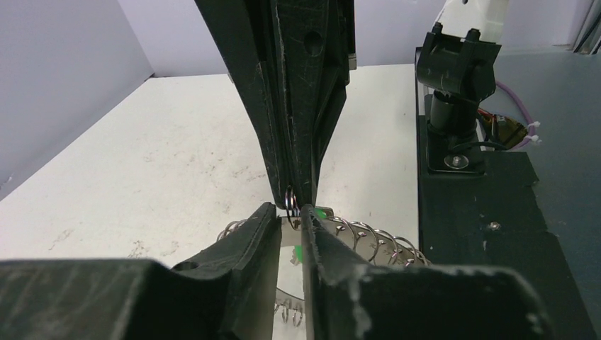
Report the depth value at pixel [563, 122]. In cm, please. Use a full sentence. In this image, the depth of pixel [563, 122] is roughly 44 cm.
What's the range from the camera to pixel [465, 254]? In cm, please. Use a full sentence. In camera coordinates, pixel [465, 254] has a depth of 32 cm.
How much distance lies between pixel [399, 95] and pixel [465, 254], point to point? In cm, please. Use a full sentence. Pixel [465, 254] lies at a distance from pixel [399, 95] of about 35 cm.
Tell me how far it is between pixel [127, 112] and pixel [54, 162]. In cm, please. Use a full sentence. Between pixel [127, 112] and pixel [54, 162], the distance is 19 cm.
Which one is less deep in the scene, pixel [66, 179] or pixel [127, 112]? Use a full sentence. Comparing pixel [66, 179] with pixel [127, 112], the nearer to the camera is pixel [66, 179].
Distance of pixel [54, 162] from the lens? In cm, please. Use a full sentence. In camera coordinates, pixel [54, 162] has a depth of 61 cm.
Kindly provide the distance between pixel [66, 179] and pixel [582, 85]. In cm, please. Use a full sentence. From pixel [66, 179] to pixel [582, 85] it is 91 cm.
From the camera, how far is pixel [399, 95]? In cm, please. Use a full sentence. In camera coordinates, pixel [399, 95] has a depth of 58 cm.
